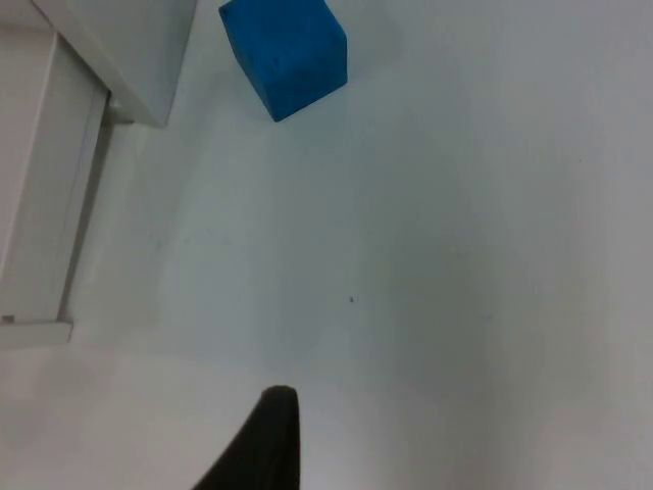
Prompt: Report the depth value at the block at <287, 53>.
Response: 12.6in

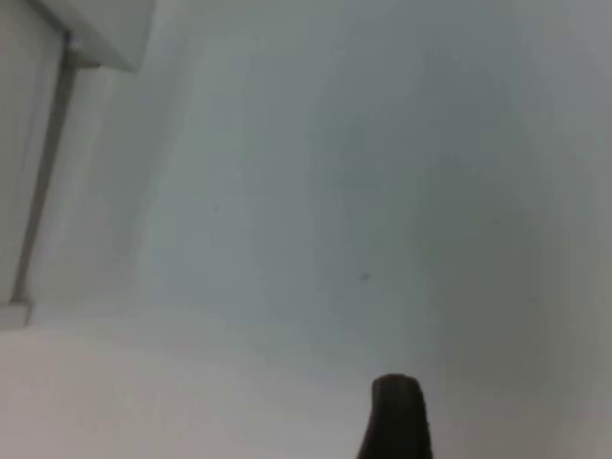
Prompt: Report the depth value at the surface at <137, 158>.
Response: 13.9in

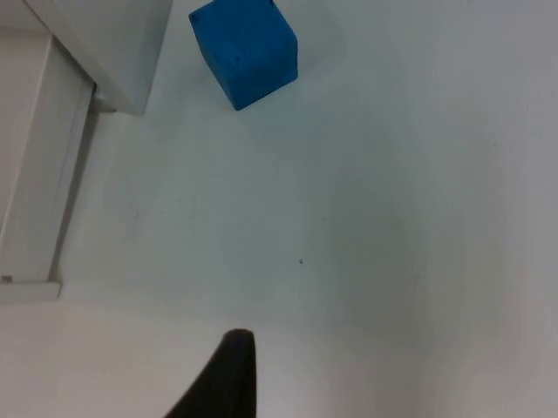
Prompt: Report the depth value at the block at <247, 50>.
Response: 12.6in

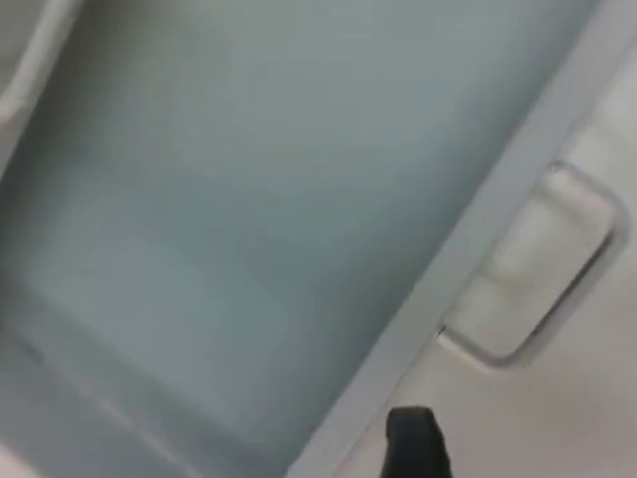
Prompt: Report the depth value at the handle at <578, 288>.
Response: 11.1in

